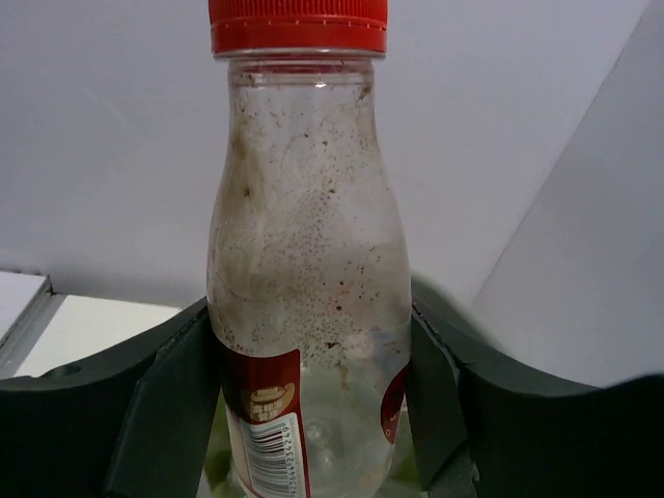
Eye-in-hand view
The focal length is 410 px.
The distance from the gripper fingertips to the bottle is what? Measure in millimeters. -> 56 millimeters, roughly.
